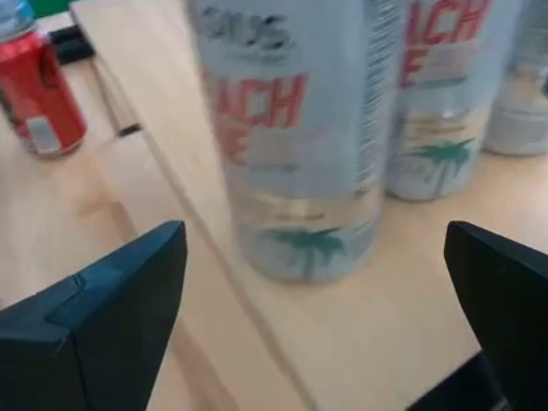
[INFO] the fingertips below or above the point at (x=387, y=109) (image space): below
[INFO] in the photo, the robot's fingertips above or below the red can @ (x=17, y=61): below
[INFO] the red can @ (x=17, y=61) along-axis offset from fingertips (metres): 0.28
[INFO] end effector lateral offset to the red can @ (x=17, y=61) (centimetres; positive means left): 25
